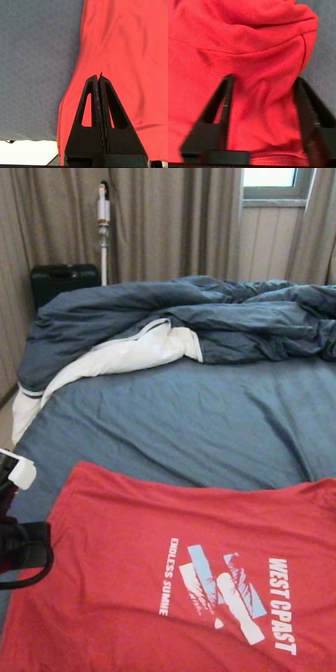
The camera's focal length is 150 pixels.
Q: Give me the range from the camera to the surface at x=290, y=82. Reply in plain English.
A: 103mm, roughly.
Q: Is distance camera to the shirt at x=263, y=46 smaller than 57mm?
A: No
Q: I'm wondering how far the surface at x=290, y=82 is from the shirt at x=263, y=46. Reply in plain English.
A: They're about 31mm apart.
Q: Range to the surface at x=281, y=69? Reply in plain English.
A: 100mm, roughly.
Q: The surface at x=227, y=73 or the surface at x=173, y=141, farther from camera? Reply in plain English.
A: The surface at x=173, y=141.
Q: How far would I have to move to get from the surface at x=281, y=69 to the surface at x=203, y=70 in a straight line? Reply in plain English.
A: About 60mm, straight-line.
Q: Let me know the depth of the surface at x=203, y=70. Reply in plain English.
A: It's roughly 116mm from the lens.
